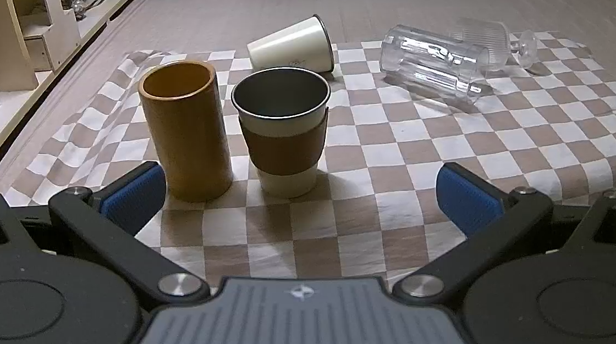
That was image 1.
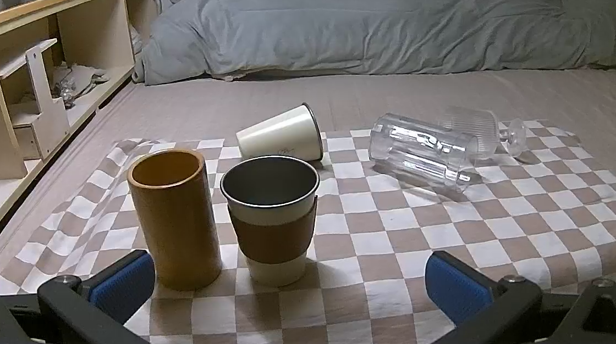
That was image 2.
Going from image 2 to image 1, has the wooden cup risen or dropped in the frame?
risen
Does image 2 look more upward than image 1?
yes
